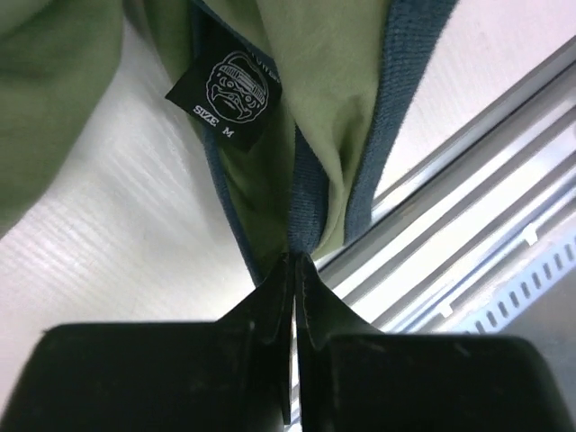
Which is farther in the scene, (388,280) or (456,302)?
(456,302)

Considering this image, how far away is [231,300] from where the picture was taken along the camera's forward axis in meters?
0.195

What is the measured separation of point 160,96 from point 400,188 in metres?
0.138

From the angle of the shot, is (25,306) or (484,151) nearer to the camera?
(25,306)

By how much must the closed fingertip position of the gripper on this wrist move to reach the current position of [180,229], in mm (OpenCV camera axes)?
(-56, -13, 25)

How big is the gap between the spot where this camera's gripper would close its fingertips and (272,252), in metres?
0.012

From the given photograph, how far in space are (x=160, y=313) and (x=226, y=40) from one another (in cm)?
13.6

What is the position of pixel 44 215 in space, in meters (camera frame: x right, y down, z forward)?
(-0.109, 0.000, 0.153)

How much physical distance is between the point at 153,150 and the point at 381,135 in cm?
10.2

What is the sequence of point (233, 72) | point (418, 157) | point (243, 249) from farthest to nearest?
1. point (418, 157)
2. point (243, 249)
3. point (233, 72)

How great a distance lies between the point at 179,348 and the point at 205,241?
151 mm

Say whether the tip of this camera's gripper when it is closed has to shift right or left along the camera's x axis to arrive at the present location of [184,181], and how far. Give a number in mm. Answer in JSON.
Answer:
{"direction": "left", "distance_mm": 53}

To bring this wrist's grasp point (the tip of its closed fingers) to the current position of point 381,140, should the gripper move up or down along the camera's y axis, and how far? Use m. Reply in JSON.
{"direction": "up", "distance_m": 0.045}

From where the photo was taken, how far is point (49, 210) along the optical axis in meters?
0.153

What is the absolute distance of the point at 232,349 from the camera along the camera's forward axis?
0.110 feet

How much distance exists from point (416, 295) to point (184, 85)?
192 millimetres

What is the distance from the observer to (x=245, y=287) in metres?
0.195

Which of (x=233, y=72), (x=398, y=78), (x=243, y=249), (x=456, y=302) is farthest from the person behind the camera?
(x=456, y=302)

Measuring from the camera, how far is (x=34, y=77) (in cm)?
9.6

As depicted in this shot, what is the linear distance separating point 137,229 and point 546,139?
0.257m

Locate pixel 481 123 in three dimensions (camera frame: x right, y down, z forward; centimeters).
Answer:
(11.5, -5.6, 21.2)

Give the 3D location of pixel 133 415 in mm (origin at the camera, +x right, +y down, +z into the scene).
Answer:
(-13, 17, 29)

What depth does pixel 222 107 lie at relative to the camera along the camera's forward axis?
0.138 metres

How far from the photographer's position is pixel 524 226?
0.248 metres

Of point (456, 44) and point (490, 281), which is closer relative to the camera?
point (456, 44)

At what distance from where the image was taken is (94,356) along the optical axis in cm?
3.3

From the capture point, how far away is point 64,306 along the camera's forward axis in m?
0.168
